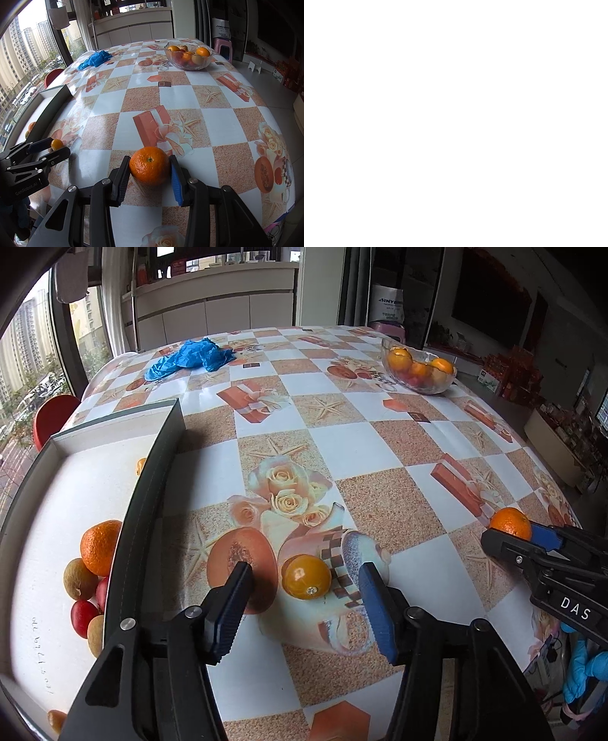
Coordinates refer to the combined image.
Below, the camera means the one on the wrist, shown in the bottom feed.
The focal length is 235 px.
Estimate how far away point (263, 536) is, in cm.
13.8
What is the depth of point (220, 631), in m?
0.07
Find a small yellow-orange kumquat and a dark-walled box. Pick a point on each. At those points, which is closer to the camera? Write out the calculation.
Small yellow-orange kumquat: pixel (306, 576), depth ≈ 10.9 cm
Dark-walled box: pixel (152, 482), depth ≈ 13.3 cm
Depths: 10.9 < 13.3
Closer to the camera: small yellow-orange kumquat
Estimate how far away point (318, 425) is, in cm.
20.8
